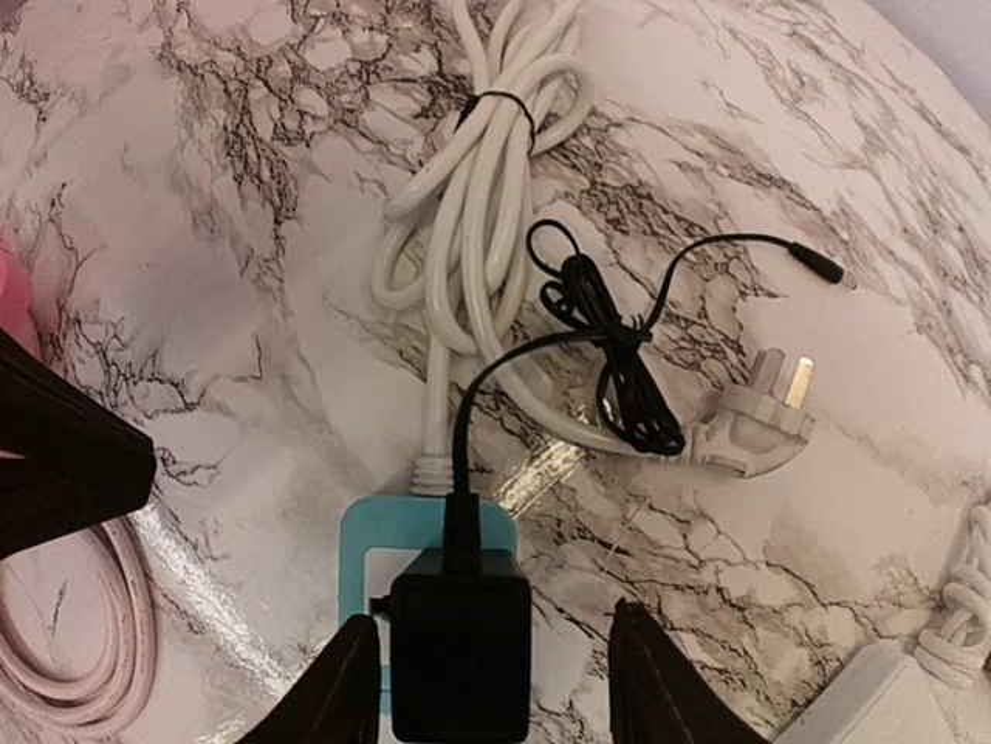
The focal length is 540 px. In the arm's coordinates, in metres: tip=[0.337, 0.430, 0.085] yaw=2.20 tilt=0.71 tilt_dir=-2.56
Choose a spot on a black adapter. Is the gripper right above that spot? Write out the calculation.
Black adapter: pixel (459, 611)
Spot straight below the gripper: (488, 639)
Error right in the picture ≈ -0.005 m
Error up in the picture ≈ 0.006 m
Picture right, in the arm's axes = (cos(yaw), sin(yaw)) = (cos(2.20), sin(2.20)) = (-0.589, 0.808)
Picture up, in the arm's axes = (-sin(yaw), cos(yaw)) = (-0.808, -0.589)
Move = error right * picture right + error up * picture up = -0.005 * (-0.589, 0.808) + 0.006 * (-0.808, -0.589) = (-0.002, -0.008) m
Goal = tip + move = (0.337, 0.430) + (-0.002, -0.008) = (0.335, 0.422) m
Length of the move = sqrt((-0.002)^2 + (-0.008)^2) = 0.008 m
Lined up (within 0.02 m)? 0.008 < 0.02, so yes
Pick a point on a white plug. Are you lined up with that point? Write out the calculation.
White plug: pixel (754, 433)
Spot straight below the gripper: (488, 639)
Error right in the picture ≈ 0.088 m
Error up in the picture ≈ 0.044 m
Picture right, in the arm's axes = (cos(yaw), sin(yaw)) = (cos(2.20), sin(2.20)) = (-0.589, 0.808)
Picture up, in the arm's axes = (-sin(yaw), cos(yaw)) = (-0.808, -0.589)
Move = error right * picture right + error up * picture up = 0.088 * (-0.589, 0.808) + 0.044 * (-0.808, -0.589) = (-0.087, 0.045) m
Goal = tip + move = (0.337, 0.430) + (-0.087, 0.045) = (0.250, 0.475) m
Length of the move = sqrt((-0.087)^2 + 0.045^2) = 0.098 m
Lined up (within 0.02 m)? 0.098 >= 0.02, so no
